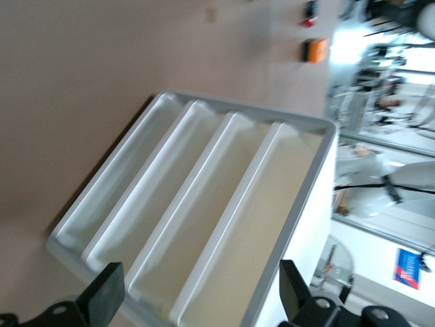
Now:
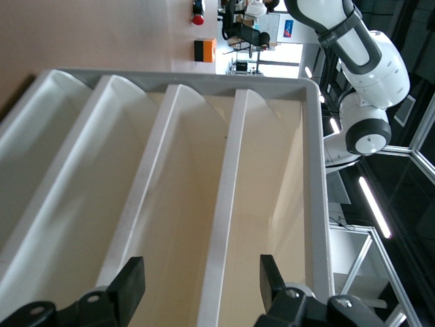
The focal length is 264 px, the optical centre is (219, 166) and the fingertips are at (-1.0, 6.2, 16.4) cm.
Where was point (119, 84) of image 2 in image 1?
[199, 107]
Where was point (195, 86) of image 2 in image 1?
[249, 113]
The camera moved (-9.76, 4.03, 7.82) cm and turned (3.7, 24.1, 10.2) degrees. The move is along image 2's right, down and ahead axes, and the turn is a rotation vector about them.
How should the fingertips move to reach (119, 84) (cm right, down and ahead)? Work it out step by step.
Match in image 1: (199, 107)
Lens distortion: small
Without the rotation = (199, 107) rotated by (-3.7, -24.1, -10.2) degrees = (67, 134)
Disparity in x = 67 − 119 = -52 px
Pixels from centre = 67 − 219 = -152 px
Depth = (focal length × move right − pixels from centre × move ahead) / disparity = (264 × (-9.76) − (-152) × 7.82) / (-52) = (-2576.64 − (-1188.64)) / (-52) = -1388 / (-52) = 26.7 cm
Right of the camera = (x − centre x) × depth / focal length = (119 − 219) × 26.7 / 264 = -10.1 cm
Down from the camera = (y − centre y) × depth / focal length = (84 − 166) × 26.7 / 264 = -8.3 cm
From the fingertips = (right, down, depth) − fingertips = (-10.1, -8.3, 26.7) − (-1.0, 6.2, 16.4) = (-9.1, -14.5, 10.3) cm
Between the fingers? no
